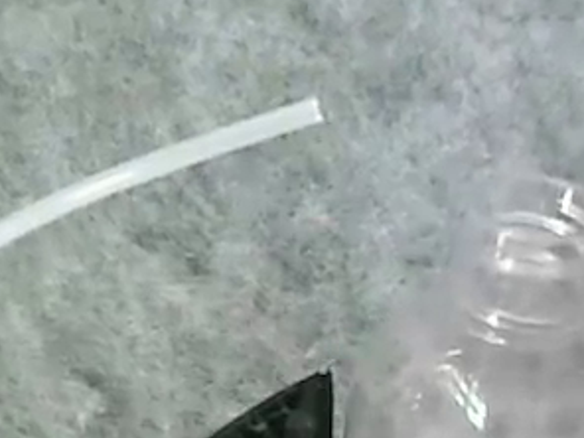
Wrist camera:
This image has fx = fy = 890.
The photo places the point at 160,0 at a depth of 13.0 centimetres.
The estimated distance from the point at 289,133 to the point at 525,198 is 3.6 centimetres.
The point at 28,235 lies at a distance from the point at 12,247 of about 0.4 centimetres.
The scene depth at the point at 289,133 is 13.3 centimetres.
